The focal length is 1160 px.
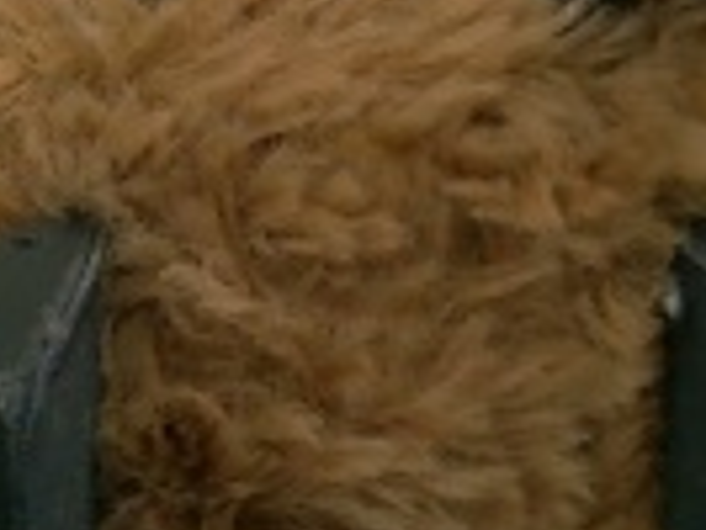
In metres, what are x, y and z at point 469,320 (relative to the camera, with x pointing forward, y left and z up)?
(0.093, -0.009, -0.004)

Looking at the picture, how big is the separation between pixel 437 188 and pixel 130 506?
0.035 m

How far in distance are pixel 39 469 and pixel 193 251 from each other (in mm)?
26

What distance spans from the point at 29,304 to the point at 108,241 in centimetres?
1.3

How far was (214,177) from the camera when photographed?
0.091 m

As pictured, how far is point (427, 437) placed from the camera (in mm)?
91

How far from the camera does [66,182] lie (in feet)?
0.308

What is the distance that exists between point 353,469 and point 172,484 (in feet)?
0.047

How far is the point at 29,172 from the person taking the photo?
0.311ft

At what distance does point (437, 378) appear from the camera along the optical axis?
9.2cm

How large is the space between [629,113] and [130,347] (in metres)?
0.045

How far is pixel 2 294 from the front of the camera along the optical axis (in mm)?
82

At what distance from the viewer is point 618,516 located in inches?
3.78

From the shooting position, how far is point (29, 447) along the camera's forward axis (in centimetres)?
7.0

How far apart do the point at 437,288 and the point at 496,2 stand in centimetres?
2.4

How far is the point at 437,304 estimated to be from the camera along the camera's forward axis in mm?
93

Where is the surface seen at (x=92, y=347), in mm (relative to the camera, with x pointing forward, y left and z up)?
(86, 20, -6)

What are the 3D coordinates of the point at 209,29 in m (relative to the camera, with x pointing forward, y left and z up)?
(0.094, 0.012, 0.019)
